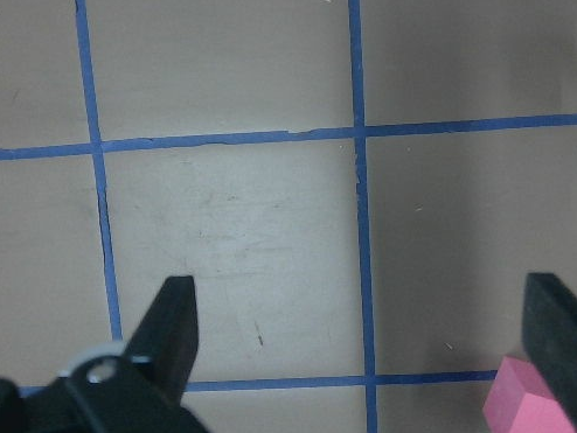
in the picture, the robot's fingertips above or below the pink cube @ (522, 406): above
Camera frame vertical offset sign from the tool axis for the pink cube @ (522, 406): down
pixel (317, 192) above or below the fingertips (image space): above
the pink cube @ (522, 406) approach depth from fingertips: 25.2 centimetres
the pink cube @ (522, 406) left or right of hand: right
